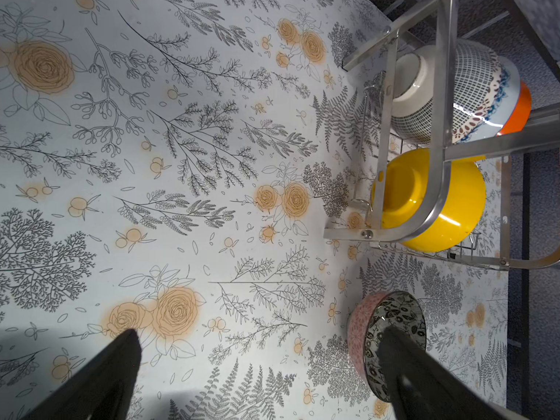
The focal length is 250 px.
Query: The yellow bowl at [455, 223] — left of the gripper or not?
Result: No.
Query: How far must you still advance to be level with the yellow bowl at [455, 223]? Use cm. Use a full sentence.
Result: Along the gripper's pointing direction, the yellow bowl at [455, 223] lies ahead of the fingertips by 13.6 centimeters.
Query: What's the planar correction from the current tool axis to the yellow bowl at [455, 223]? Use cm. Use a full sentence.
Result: The alignment correction needed for the yellow bowl at [455, 223] in the gripper's own frame is 18.7 centimeters right and 3.7 centimeters down.
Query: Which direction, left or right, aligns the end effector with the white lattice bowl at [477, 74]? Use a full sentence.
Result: To grasp the white lattice bowl at [477, 74], the jaws have to slide right.
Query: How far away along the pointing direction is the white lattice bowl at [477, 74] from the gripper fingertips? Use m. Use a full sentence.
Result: Depth-wise, along the approach, the white lattice bowl at [477, 74] lies in front of the fingers by 0.209 meters.
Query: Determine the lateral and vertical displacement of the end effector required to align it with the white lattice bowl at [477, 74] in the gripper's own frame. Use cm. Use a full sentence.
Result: In the gripper frame, pointing the fingers straight at the white lattice bowl at [477, 74] calls for a shift of 21.9 centimeters right and 8.1 centimeters up.
